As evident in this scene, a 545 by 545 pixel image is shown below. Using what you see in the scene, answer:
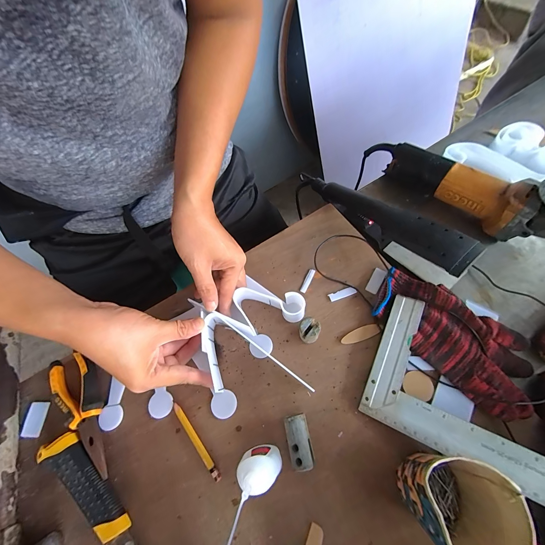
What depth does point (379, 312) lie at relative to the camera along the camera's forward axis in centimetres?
33.5

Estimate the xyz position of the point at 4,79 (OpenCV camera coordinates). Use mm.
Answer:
(-181, -131, 174)

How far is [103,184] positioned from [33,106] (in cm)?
12.4

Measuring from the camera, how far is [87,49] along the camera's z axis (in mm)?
187

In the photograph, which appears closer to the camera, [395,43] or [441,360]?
[441,360]

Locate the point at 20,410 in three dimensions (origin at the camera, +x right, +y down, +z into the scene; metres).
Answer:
(-0.323, 0.177, 0.329)

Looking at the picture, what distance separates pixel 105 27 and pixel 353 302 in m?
0.36

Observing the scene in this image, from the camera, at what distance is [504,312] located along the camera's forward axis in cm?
35.5

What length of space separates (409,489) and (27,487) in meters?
0.41

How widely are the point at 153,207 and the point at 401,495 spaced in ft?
1.57

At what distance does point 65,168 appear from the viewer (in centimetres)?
26.0

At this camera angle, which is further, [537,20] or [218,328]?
[537,20]

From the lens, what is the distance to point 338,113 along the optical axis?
1.21 metres

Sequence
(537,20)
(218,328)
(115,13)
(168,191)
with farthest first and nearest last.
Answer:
(537,20) > (168,191) > (218,328) > (115,13)

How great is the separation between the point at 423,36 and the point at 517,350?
4.365ft

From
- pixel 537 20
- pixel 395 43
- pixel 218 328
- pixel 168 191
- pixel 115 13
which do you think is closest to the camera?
pixel 115 13

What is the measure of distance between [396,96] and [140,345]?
1.49 m

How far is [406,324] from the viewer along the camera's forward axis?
1.047 feet

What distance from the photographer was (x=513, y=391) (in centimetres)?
28.4

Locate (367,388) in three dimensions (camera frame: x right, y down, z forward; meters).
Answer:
(0.112, 0.137, 0.302)

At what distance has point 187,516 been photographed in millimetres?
274

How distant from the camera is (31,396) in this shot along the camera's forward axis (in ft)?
1.11
